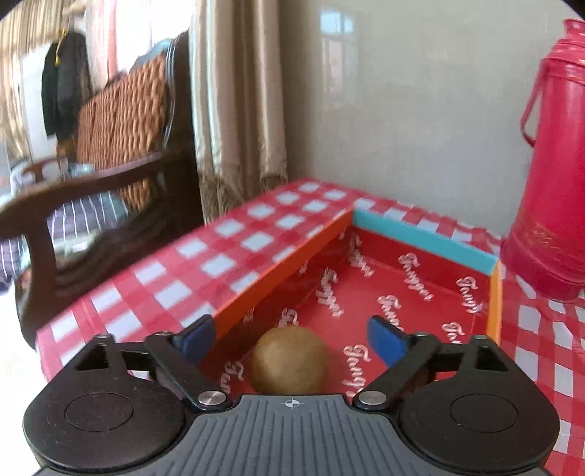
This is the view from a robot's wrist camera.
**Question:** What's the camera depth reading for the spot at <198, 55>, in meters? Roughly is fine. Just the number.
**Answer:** 0.41

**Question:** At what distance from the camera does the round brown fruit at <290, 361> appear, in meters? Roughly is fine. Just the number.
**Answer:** 0.15

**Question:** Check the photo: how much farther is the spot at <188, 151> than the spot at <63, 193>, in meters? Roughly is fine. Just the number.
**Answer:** 0.21

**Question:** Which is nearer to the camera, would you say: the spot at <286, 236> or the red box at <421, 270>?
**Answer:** red box at <421, 270>

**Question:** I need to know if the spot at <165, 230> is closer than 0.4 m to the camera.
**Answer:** no

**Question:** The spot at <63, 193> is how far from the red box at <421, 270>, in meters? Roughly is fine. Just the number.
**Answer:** 0.60

